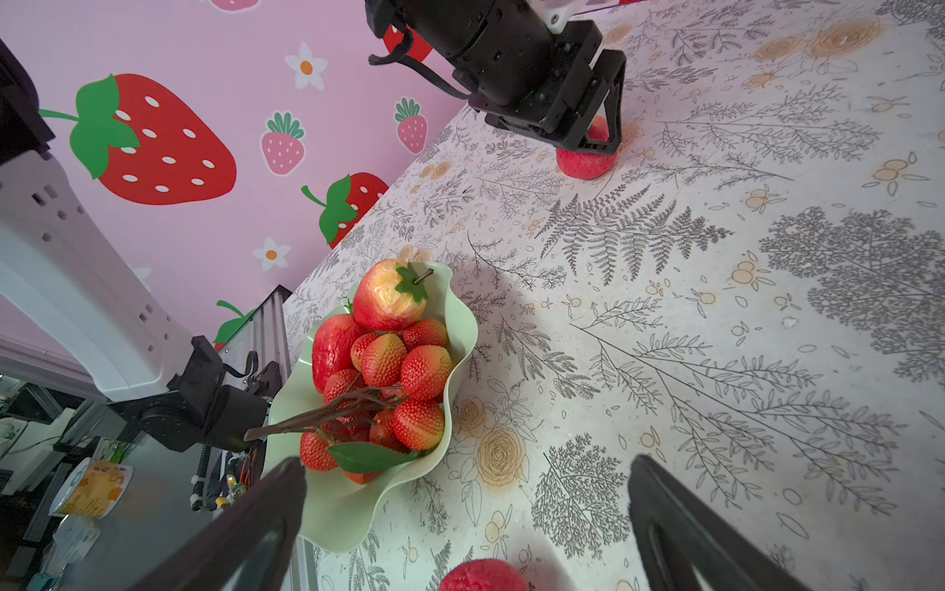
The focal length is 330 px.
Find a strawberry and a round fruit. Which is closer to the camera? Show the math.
Strawberry: pixel (145, 146), depth ≈ 49.5 cm
Round fruit: pixel (428, 364), depth ≈ 23.9 cm
Comparison: 23.9 < 49.5
Closer: round fruit
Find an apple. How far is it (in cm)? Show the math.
Location: (389, 304)
Edge pixels: (377, 329), (408, 262)
Apparent size = √((408 − 377)² + (329 − 262)²) = 74 px
Actual size ≈ 6.1 cm
Distance = focal length × actual size / apparent size = 330 × 6.1 / 74 = 27.2 cm
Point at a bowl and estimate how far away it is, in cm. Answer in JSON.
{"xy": [342, 506], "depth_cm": 24.7}
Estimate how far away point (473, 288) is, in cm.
35.3
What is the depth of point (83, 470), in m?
0.534
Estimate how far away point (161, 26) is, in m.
0.452
